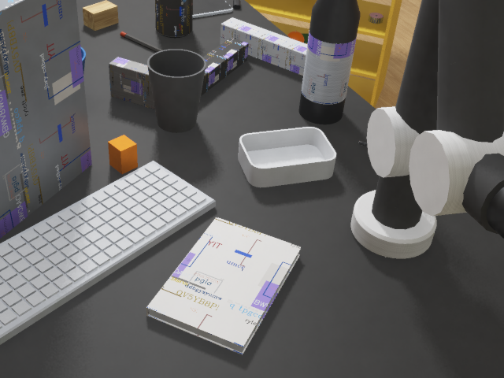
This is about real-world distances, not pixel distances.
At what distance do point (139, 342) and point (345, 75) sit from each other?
0.562 meters

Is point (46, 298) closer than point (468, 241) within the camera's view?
Yes

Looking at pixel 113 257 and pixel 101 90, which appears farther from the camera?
pixel 101 90

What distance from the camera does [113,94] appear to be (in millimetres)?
1178

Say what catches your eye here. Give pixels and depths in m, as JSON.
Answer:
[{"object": "tray", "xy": [286, 153], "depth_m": 1.085}]

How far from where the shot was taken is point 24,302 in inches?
31.30

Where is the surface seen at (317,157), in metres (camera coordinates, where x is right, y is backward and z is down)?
(0.103, -1.081, -0.049)

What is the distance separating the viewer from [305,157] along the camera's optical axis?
1.080 m

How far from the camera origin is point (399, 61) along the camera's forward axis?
299.9 cm

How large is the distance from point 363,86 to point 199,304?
82.97 inches

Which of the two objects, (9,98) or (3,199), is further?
(3,199)

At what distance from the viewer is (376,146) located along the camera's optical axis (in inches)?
34.10

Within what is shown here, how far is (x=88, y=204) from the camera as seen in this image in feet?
3.071

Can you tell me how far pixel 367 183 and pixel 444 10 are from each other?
15.51 inches

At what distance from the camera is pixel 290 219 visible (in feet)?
3.171

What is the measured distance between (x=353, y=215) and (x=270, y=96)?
1.172 feet

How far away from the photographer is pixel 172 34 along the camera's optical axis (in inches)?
53.56

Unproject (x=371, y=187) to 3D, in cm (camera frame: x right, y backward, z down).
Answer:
(18.0, -103.7, -0.3)
